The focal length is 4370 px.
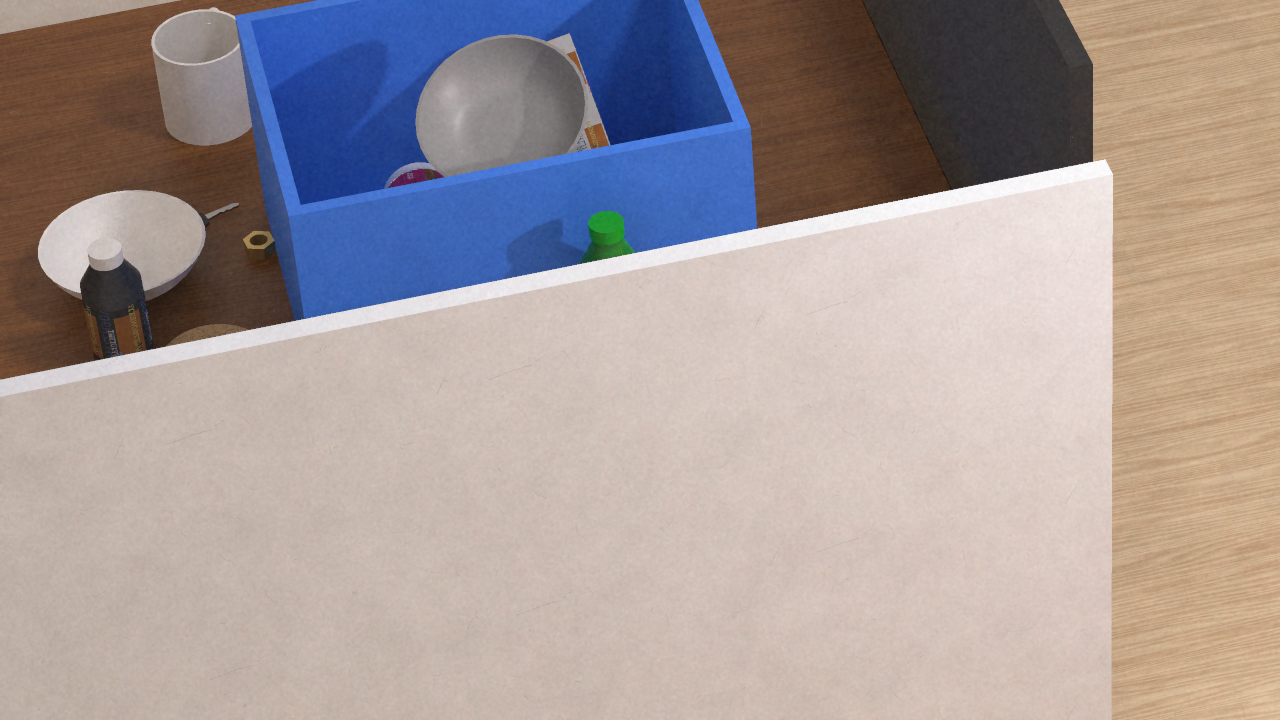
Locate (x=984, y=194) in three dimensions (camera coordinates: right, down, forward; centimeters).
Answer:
(27.0, -13.0, 342.6)

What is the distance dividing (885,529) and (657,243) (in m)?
0.34

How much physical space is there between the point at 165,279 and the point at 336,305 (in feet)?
0.92

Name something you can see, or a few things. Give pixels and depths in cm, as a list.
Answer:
- nut (259,245): 399.5 cm
- bottle (114,302): 381.7 cm

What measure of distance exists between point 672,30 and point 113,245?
550mm

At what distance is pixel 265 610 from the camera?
3520 millimetres

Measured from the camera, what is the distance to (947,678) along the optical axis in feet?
12.30

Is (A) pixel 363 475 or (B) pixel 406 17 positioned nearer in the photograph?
(A) pixel 363 475

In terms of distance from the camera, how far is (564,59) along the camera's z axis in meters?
3.80

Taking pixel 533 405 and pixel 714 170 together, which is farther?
pixel 714 170

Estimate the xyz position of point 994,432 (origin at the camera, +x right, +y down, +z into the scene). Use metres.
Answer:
(0.290, 0.059, 3.580)

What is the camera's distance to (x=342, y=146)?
4.00m

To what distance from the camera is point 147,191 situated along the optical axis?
13.125 feet

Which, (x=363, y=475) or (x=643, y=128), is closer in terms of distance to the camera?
(x=363, y=475)

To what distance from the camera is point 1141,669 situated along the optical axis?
4455 mm

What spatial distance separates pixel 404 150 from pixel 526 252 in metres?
0.31

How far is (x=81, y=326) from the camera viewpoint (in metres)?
3.92

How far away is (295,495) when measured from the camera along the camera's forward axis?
345.0 centimetres
